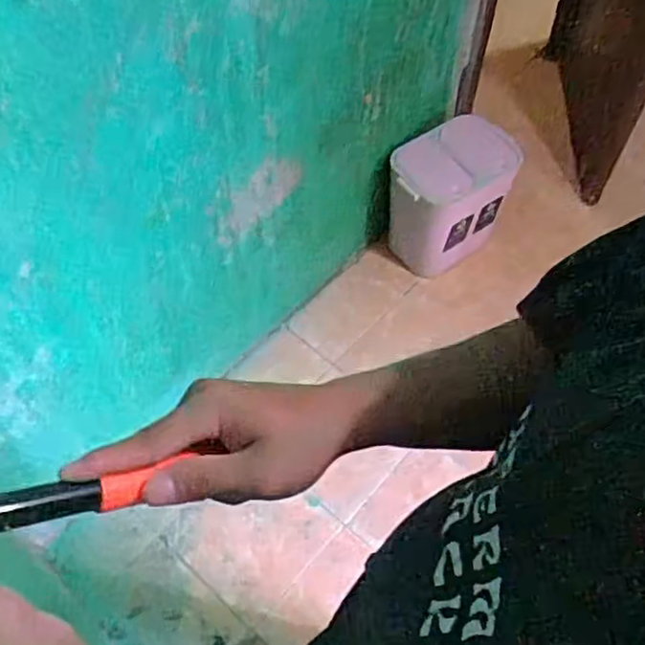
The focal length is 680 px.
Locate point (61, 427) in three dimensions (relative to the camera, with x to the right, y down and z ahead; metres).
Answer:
(-0.506, 0.203, 1.322)

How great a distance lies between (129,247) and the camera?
3.963ft

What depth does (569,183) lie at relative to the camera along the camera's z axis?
200.1 centimetres

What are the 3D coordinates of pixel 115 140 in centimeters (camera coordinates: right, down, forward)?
(-32.0, -28.2, 105.4)

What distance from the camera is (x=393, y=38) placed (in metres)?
1.497

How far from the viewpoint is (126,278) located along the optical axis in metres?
1.254

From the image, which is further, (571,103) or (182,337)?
(571,103)

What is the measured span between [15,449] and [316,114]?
92.4 centimetres

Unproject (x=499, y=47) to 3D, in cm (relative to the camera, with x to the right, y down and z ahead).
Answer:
(67.1, -104.5, 258.7)

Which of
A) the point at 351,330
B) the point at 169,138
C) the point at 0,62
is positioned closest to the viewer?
the point at 0,62

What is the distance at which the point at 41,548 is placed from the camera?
1434 mm

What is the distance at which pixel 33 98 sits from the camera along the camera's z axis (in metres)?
0.909

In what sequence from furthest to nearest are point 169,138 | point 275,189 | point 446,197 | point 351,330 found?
point 351,330, point 446,197, point 275,189, point 169,138

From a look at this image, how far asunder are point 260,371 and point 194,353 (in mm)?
258

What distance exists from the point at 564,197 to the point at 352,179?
2.286 ft

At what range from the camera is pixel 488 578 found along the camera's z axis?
33.2 centimetres

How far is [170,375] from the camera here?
60.30 inches

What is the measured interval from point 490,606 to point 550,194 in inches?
72.20

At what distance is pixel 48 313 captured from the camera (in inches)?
44.51

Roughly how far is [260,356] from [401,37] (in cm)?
85.1

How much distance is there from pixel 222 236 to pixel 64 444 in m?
0.519

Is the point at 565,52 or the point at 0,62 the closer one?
the point at 0,62
